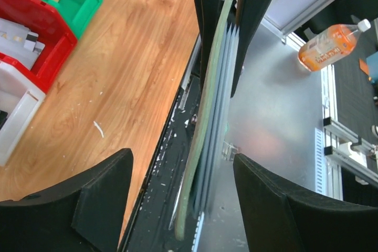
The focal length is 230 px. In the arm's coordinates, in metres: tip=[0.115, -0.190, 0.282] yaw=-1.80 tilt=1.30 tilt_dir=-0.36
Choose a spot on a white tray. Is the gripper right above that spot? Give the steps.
White tray: at (13, 118)
Spot straight below the gripper: (181, 156)
Error right in the picture: about -0.154 m
Error up in the picture: about 0.087 m
Picture right, in the arm's axes = (cos(yaw), sin(yaw)) = (cos(-1.80), sin(-1.80)) = (-0.227, -0.974)
Picture up, in the arm's axes = (-sin(yaw), cos(yaw)) = (0.974, -0.227)
Move = error right * picture right + error up * picture up = -0.154 * (-0.227, -0.974) + 0.087 * (0.974, -0.227) = (0.120, 0.130) m
New position = tip + move = (0.115, -0.190) + (0.120, 0.130) = (0.235, -0.060) m
Length of the move = sqrt(0.120^2 + 0.130^2) = 0.177 m
Lined up (within 0.02 m)? 0.177 >= 0.02, so no
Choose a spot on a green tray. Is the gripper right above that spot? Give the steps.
Green tray: at (79, 11)
Spot straight below the gripper: (181, 156)
Error right in the picture: about -0.109 m
Error up in the picture: about 0.306 m
Picture right, in the arm's axes = (cos(yaw), sin(yaw)) = (cos(-1.80), sin(-1.80)) = (-0.227, -0.974)
Picture up, in the arm's axes = (-sin(yaw), cos(yaw)) = (0.974, -0.227)
Move = error right * picture right + error up * picture up = -0.109 * (-0.227, -0.974) + 0.306 * (0.974, -0.227) = (0.323, 0.037) m
New position = tip + move = (0.115, -0.190) + (0.323, 0.037) = (0.438, -0.153) m
Length of the move = sqrt(0.323^2 + 0.037^2) = 0.325 m
Lined up (within 0.02 m)? 0.325 >= 0.02, so no
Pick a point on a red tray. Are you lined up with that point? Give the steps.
Red tray: at (61, 32)
Spot straight below the gripper: (181, 156)
Error right in the picture: about -0.129 m
Error up in the picture: about 0.253 m
Picture right, in the arm's axes = (cos(yaw), sin(yaw)) = (cos(-1.80), sin(-1.80)) = (-0.227, -0.974)
Picture up, in the arm's axes = (-sin(yaw), cos(yaw)) = (0.974, -0.227)
Move = error right * picture right + error up * picture up = -0.129 * (-0.227, -0.974) + 0.253 * (0.974, -0.227) = (0.276, 0.068) m
New position = tip + move = (0.115, -0.190) + (0.276, 0.068) = (0.391, -0.122) m
Length of the move = sqrt(0.276^2 + 0.068^2) = 0.284 m
Lined up (within 0.02 m)? 0.284 >= 0.02, so no
